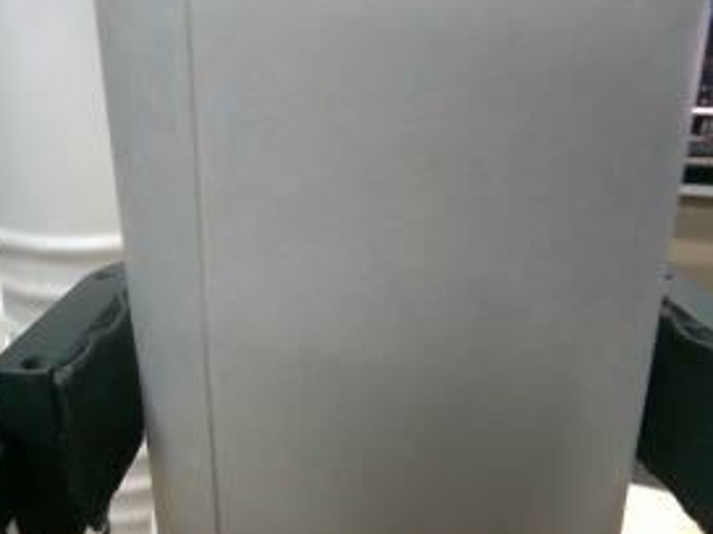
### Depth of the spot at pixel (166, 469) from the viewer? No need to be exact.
Depth: 72 mm.

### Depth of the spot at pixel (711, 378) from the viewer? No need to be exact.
Depth: 72 mm.

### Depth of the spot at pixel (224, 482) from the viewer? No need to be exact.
Depth: 66 mm.

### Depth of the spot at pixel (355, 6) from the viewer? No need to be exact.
Depth: 46 mm.

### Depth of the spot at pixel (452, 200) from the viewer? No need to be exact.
Depth: 52 mm.

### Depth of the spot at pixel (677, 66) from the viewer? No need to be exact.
Depth: 55 mm.

